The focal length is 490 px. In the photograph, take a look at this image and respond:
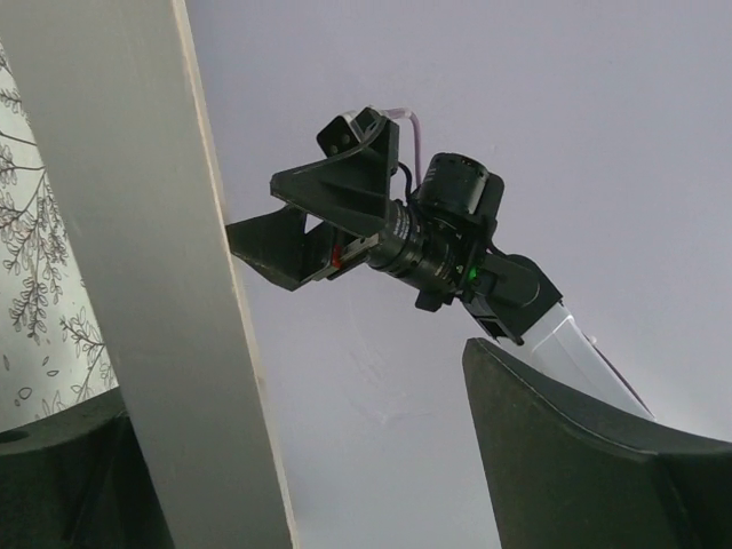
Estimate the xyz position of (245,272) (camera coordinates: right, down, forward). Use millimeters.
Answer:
(-148, -2, 599)

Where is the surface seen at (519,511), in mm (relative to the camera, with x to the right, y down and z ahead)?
(31, 48, 100)

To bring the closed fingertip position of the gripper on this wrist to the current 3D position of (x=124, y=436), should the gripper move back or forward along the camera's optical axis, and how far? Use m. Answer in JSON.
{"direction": "back", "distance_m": 0.069}

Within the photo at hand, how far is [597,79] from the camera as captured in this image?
61.3 centimetres

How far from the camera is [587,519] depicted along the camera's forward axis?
7.2 cm

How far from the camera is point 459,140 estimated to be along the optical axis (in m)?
0.603

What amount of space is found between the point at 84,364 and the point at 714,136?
774 mm

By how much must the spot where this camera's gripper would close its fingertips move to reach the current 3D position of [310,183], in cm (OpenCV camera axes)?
(-3.0, -7.8, 16.5)

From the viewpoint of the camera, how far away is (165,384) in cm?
7.1

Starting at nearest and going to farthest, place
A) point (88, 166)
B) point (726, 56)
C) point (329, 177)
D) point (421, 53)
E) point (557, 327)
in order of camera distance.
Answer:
point (88, 166)
point (329, 177)
point (557, 327)
point (421, 53)
point (726, 56)

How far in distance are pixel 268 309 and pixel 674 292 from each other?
569 millimetres

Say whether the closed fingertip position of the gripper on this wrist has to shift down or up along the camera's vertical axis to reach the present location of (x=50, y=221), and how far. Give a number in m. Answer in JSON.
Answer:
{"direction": "up", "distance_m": 0.036}

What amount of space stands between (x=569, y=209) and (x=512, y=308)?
29.1 cm

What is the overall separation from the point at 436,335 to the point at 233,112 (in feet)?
1.237

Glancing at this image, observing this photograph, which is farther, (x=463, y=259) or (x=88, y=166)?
(x=463, y=259)

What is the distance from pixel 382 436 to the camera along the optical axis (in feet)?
2.262

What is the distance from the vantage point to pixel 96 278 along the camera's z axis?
0.065 metres

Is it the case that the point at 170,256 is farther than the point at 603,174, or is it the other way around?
the point at 603,174

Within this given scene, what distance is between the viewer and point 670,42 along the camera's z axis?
616 mm

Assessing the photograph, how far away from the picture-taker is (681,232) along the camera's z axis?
26.90 inches

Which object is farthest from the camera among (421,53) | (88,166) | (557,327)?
(421,53)

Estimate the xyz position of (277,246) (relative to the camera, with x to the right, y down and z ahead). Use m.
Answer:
(-0.071, -0.022, 0.390)

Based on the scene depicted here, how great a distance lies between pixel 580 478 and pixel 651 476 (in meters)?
0.019

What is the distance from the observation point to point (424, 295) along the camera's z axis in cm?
44.3

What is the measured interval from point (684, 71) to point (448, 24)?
0.314m

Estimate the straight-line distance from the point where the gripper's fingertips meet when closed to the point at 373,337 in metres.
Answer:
0.505
